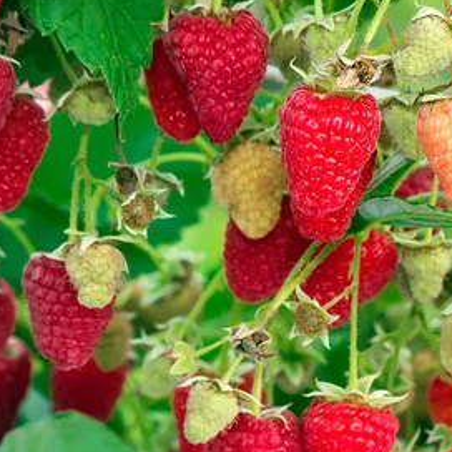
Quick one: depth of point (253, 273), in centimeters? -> 48.5
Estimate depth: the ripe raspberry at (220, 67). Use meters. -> 0.469
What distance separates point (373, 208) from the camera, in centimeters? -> 47.1
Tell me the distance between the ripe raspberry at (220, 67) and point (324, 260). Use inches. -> 2.0
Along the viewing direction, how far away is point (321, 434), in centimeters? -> 47.6
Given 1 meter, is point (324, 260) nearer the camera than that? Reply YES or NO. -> YES
